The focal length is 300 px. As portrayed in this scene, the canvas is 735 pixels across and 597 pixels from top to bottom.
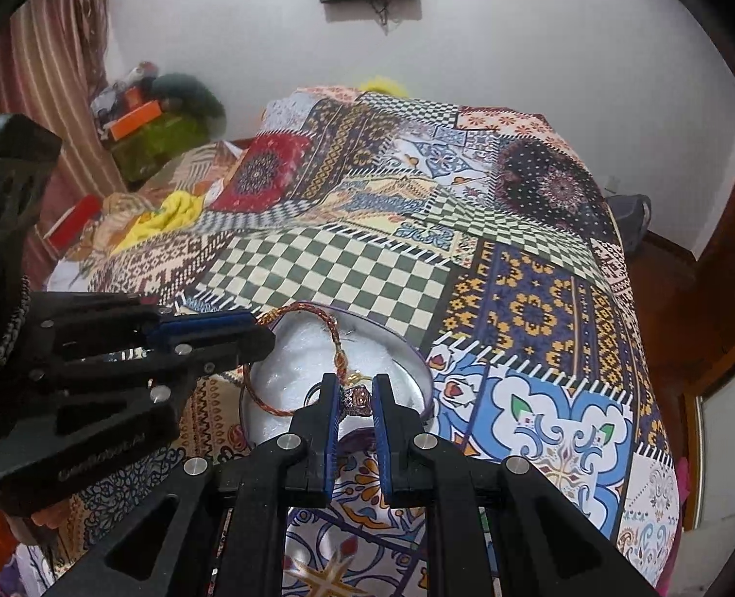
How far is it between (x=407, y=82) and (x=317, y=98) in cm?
79.3

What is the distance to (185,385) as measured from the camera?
9.1 cm

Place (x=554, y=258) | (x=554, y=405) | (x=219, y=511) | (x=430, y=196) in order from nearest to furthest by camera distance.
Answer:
1. (x=219, y=511)
2. (x=554, y=405)
3. (x=554, y=258)
4. (x=430, y=196)

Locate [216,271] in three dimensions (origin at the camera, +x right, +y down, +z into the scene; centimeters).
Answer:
(-13.8, -2.6, 25.2)

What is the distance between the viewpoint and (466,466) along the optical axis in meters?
0.064

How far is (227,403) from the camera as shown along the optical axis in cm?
16.3

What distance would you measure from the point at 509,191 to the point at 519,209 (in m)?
0.048

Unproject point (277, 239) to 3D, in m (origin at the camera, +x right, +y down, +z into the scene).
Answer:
(-0.080, -0.054, 0.257)

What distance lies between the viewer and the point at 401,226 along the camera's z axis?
0.894 ft

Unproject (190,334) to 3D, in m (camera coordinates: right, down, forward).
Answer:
(-0.077, 0.015, 0.114)

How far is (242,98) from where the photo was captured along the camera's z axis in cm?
125.6

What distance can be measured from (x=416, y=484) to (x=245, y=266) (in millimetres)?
228

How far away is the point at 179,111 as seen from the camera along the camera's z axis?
112.9 cm

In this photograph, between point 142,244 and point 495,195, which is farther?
point 495,195

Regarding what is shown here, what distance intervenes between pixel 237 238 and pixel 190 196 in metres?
0.444

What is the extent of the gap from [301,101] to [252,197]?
258 millimetres

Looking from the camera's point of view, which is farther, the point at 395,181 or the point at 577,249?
the point at 395,181

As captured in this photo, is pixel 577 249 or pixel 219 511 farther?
pixel 577 249

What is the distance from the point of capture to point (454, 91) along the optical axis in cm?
105.4

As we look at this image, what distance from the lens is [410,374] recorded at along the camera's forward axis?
156 millimetres

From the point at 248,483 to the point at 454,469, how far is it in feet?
0.166

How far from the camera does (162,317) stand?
11.2 centimetres

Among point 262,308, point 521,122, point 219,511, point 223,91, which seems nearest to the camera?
point 219,511
